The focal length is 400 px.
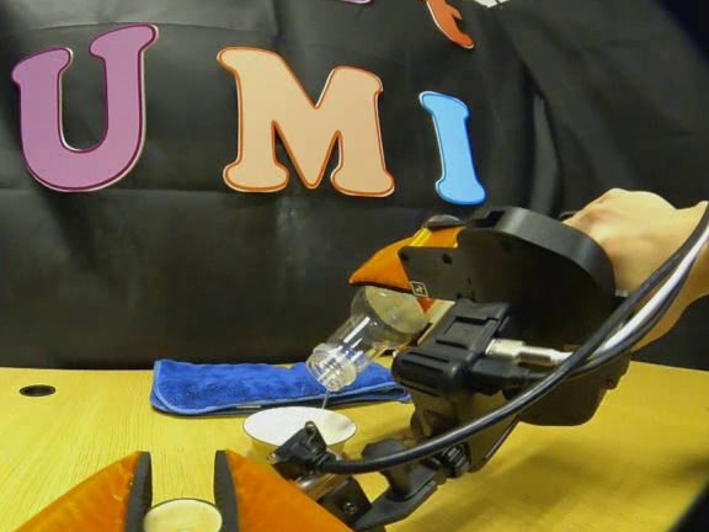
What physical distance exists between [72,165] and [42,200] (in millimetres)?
87

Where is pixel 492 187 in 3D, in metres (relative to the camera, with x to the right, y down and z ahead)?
(0.354, -0.207, 0.911)

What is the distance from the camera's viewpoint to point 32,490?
0.545 ft

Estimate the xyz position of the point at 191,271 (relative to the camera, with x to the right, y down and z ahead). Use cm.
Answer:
(-26.1, 0.9, 59.4)

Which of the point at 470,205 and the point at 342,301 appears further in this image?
the point at 470,205

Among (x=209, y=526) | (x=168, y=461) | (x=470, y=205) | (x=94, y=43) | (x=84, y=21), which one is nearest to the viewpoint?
(x=209, y=526)

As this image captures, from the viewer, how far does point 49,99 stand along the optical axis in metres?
0.446

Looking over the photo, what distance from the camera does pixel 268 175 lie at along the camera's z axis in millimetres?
631

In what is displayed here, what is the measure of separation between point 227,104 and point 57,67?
0.310 meters

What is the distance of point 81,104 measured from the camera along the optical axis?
0.471 meters

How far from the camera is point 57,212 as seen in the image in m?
0.486

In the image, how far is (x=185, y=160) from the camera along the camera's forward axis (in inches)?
22.43

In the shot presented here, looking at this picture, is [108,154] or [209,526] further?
[108,154]

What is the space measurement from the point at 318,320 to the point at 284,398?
28.1 cm

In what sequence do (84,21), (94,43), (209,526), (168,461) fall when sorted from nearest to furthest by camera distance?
(209,526)
(168,461)
(94,43)
(84,21)

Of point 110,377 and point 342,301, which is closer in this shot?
point 110,377

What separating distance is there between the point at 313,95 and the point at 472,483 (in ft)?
2.310

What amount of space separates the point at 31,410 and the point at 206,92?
619 millimetres

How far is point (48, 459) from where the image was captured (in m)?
0.217

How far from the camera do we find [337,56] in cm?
72.4

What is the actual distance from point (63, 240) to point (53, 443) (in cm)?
39.8

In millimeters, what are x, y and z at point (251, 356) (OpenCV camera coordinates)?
(-175, 182, 661)

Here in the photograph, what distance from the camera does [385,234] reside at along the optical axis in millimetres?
752
